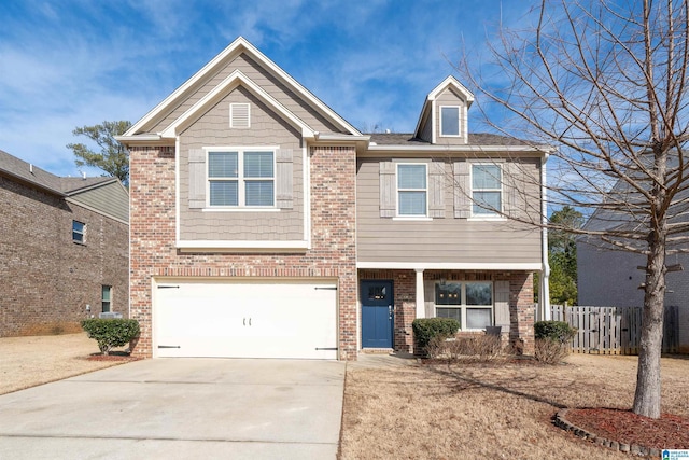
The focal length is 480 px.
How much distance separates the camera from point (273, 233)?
11.4 m

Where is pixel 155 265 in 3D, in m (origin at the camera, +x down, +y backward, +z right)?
(0.86, -11.55, -4.59)

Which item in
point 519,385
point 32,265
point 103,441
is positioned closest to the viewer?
point 103,441

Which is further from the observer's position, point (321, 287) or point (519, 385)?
point (321, 287)

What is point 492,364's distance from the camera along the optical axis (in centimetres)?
1075

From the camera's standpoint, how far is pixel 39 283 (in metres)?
18.1

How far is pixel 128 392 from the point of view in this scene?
7.81 m

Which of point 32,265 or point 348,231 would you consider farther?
point 32,265

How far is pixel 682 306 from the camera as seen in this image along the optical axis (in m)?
14.2

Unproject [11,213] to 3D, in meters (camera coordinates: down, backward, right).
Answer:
(-0.57, -16.92, -11.85)

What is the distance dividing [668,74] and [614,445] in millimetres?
4181

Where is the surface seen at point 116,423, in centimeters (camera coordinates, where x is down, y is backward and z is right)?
(248, -609, -291)

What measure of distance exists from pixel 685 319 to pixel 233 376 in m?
13.1

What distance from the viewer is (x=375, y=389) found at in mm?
8141

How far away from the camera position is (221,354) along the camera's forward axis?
11578 mm

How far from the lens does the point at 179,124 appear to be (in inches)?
447

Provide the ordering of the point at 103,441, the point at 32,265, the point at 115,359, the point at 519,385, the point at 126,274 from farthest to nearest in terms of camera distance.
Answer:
the point at 126,274
the point at 32,265
the point at 115,359
the point at 519,385
the point at 103,441

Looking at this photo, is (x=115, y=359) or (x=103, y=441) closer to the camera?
(x=103, y=441)

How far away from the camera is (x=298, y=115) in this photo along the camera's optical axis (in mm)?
11953

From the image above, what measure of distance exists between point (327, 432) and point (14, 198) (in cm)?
1673

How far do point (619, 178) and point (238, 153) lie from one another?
8.28 meters

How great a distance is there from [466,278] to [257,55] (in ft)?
26.4

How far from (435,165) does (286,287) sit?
5091mm
